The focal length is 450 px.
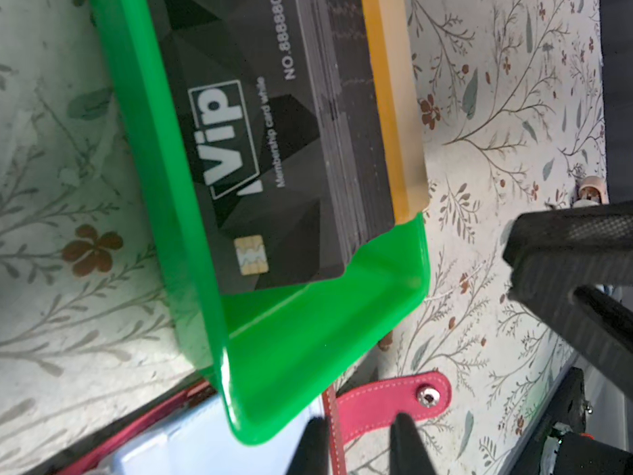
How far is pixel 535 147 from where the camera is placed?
0.353m

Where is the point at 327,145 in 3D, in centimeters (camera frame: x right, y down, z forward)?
(0.4, -2.5, 12.8)

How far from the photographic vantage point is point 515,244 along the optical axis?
14.0 centimetres

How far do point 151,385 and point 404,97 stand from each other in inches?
4.65

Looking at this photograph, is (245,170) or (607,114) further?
(607,114)

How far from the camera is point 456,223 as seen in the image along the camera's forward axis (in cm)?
27.3

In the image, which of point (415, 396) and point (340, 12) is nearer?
point (340, 12)

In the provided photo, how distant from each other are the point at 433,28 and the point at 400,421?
21.1 cm

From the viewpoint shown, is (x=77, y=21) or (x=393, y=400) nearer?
(x=77, y=21)

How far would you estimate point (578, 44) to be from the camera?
1.359 ft

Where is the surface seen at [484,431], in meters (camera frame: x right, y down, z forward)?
(0.117, 0.123, 0.319)

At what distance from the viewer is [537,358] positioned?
15.04 inches

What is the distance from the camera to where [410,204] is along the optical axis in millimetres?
159

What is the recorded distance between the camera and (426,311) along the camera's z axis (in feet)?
0.844

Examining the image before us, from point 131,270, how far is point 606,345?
0.134m

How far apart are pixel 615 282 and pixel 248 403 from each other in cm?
10.1

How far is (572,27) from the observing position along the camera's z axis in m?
0.400

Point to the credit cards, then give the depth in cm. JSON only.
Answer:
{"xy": [264, 111], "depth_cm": 12.4}

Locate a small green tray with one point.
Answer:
[129,44]
